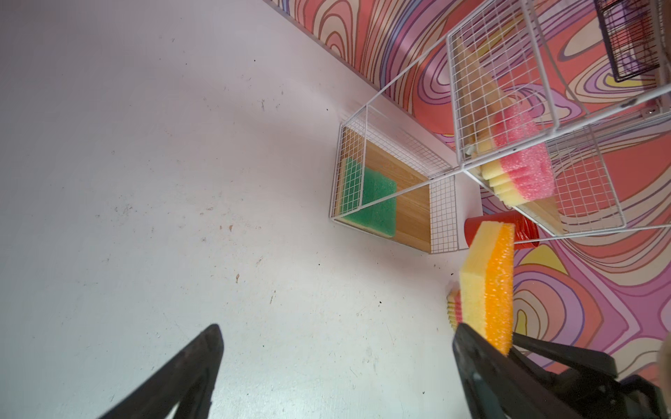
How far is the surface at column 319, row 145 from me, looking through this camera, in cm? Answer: 44.6
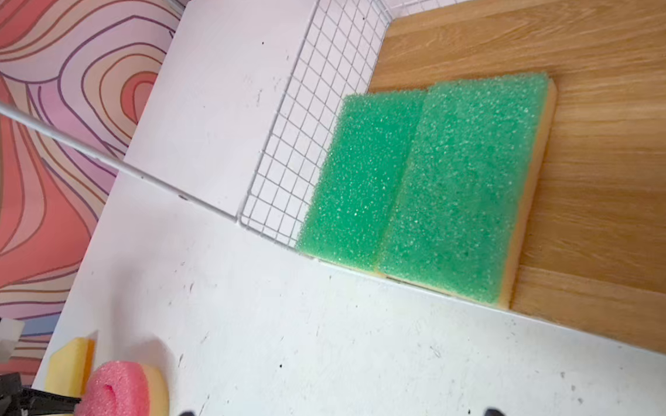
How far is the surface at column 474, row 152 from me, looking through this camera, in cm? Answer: 21.6
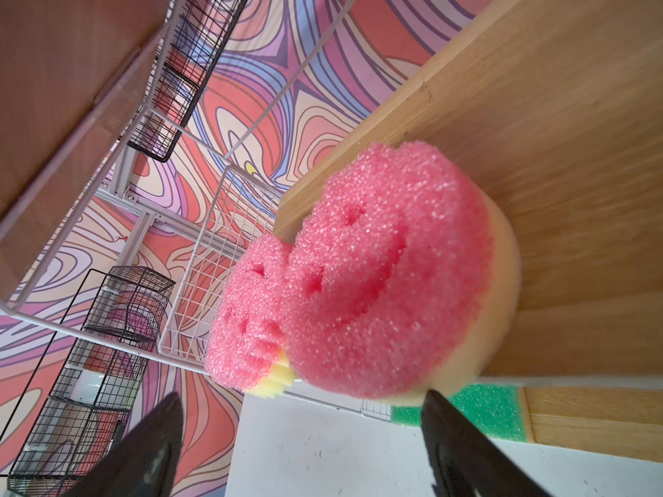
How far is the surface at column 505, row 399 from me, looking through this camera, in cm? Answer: 28.8
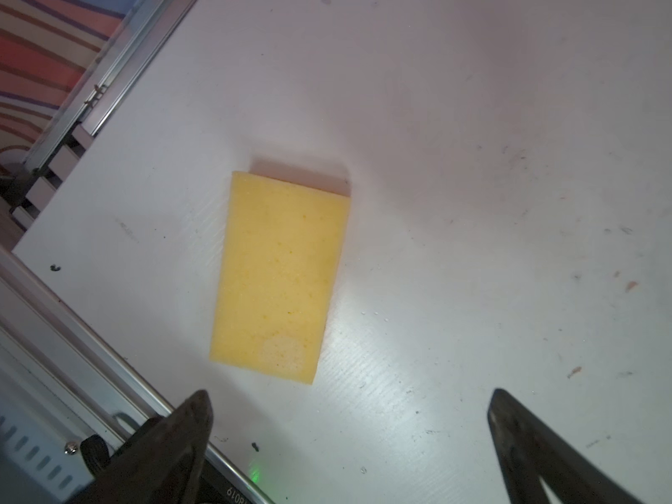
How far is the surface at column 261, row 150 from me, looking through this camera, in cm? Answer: 17.7
